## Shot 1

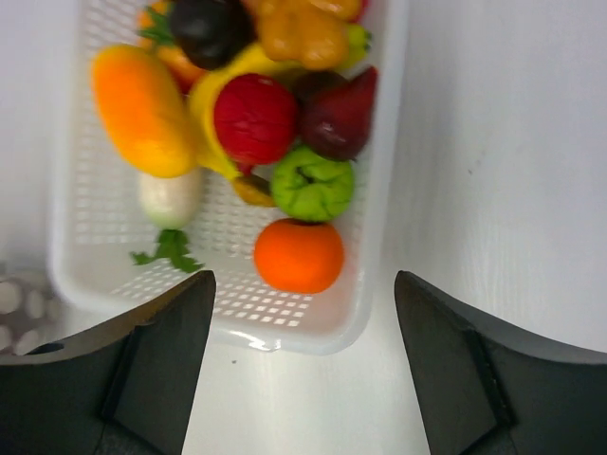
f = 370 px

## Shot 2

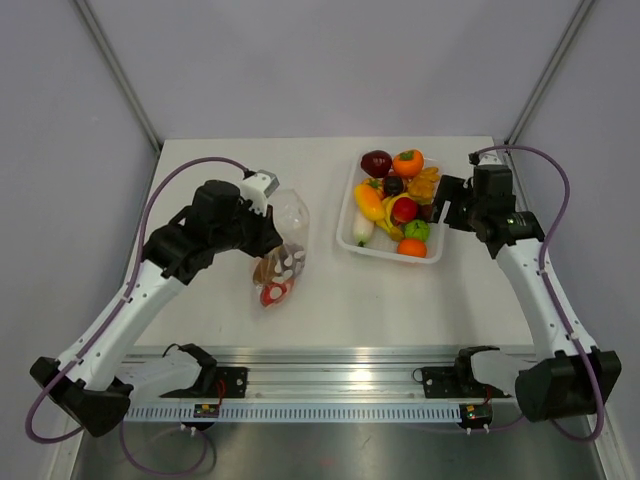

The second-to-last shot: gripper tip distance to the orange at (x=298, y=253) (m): 0.133
